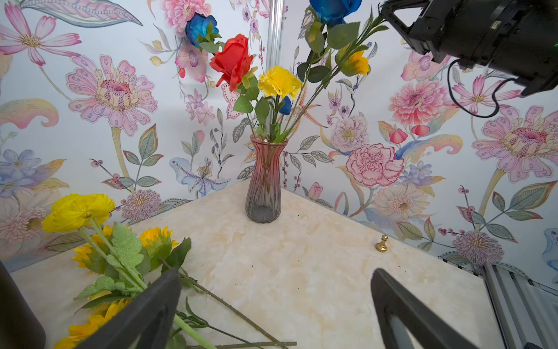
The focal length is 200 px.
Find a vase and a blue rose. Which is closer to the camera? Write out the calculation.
Vase: pixel (264, 190), depth ≈ 51.0 cm
Blue rose: pixel (196, 26), depth ≈ 44.4 cm
Depths: 44.4 < 51.0
Closer to the camera: blue rose
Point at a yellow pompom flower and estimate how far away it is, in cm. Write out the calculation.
Pixel: (277, 83)
Endpoints: (264, 74), (295, 96)
Size in the image = √((295 − 264)² + (96 − 74)²) = 38 px
Physical size ≈ 6.8 cm
Depth = focal length × physical size / size in the image = 200 × 6.8 / 38 = 35.8 cm
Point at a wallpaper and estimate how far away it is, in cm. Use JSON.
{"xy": [119, 120], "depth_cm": 42.4}
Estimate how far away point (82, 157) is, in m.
0.393
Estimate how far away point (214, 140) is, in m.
0.639
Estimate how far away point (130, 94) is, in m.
0.427
